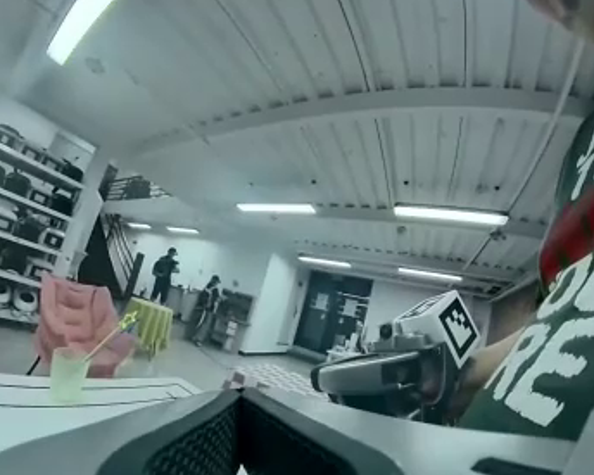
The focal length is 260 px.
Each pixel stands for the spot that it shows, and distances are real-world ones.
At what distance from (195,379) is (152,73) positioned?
355.3cm

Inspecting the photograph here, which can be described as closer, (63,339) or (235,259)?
(63,339)

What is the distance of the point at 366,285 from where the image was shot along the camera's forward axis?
18.023 feet

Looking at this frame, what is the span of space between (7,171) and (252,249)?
14.249 ft

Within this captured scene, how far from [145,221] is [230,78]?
4.186 meters

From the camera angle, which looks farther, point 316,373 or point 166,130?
point 166,130

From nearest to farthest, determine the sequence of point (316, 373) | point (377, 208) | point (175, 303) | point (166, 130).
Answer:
1. point (316, 373)
2. point (166, 130)
3. point (377, 208)
4. point (175, 303)

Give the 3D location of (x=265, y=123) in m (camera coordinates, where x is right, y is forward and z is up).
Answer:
(-0.273, 2.411, 1.091)

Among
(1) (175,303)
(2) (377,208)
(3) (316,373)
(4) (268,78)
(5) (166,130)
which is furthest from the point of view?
(1) (175,303)

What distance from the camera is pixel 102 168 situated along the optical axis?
3032mm

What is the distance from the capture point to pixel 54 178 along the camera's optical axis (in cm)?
222.9

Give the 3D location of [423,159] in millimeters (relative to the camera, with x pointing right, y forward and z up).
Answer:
(1327, 2679, 809)

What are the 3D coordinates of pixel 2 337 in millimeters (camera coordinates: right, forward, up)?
(-2782, 1393, -917)

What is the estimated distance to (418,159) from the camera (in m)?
2.705

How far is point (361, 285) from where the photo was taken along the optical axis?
18.079 feet

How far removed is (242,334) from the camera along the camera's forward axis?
491.9 cm

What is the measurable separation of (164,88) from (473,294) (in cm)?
680.8

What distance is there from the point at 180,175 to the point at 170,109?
1765 millimetres

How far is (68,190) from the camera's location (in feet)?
8.398

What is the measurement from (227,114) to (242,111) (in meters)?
0.198

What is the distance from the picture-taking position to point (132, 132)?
9.992 feet

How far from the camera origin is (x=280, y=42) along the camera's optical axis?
1740 mm
